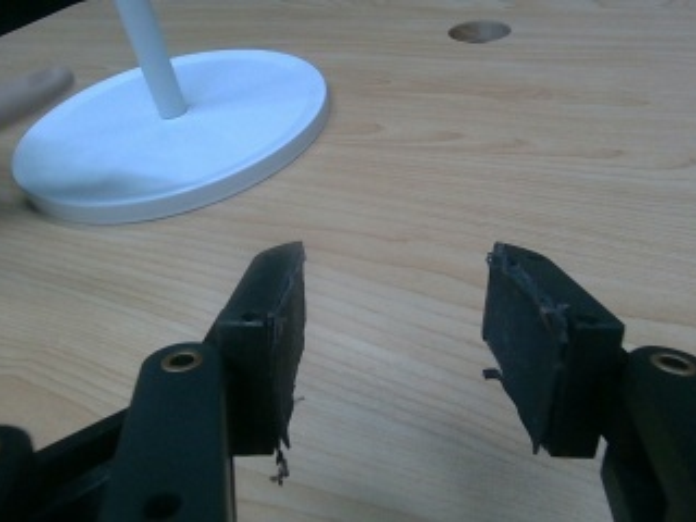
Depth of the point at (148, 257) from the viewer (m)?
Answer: 0.232
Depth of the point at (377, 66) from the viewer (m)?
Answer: 0.361
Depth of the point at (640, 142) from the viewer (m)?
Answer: 0.251
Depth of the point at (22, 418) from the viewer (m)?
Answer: 0.174
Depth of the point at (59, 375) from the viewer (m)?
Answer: 0.187
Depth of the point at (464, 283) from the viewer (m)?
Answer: 0.195
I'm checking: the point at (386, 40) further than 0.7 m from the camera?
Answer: No.
